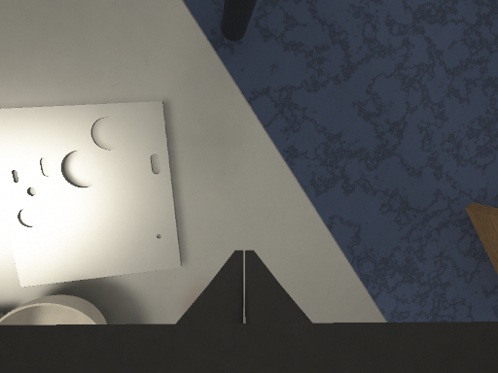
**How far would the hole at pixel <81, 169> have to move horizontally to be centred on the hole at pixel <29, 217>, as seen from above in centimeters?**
9

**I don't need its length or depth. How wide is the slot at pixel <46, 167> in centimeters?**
1

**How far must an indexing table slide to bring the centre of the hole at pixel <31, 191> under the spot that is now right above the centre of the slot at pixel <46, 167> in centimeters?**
3

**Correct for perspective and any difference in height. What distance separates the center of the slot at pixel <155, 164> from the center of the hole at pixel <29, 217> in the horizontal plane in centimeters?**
16

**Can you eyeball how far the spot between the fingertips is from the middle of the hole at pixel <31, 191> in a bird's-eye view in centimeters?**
22

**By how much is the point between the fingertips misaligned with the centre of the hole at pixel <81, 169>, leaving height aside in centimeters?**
17

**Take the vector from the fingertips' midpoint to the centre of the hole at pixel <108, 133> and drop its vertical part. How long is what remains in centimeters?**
14

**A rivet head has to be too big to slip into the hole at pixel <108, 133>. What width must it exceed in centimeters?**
4

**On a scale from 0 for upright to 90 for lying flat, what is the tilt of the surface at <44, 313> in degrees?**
90

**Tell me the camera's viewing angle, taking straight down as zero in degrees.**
13

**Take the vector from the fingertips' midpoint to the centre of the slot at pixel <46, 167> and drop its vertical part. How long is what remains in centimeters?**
20

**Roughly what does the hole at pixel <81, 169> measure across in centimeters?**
5

